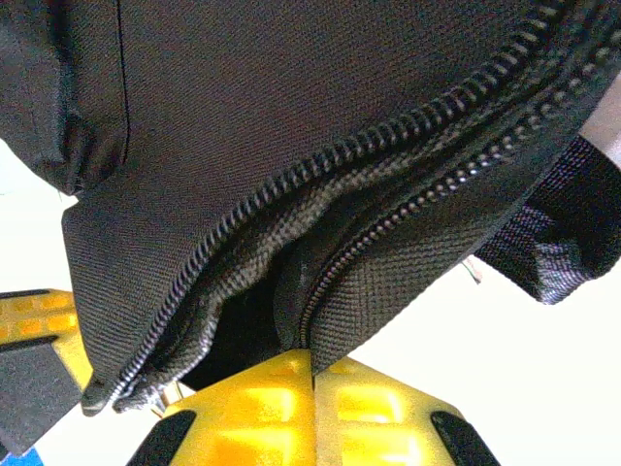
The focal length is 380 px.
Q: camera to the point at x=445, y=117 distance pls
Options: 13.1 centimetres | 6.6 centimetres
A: 6.6 centimetres
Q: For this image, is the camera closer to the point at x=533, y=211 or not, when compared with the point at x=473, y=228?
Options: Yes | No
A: No
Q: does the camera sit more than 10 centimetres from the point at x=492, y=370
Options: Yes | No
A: Yes
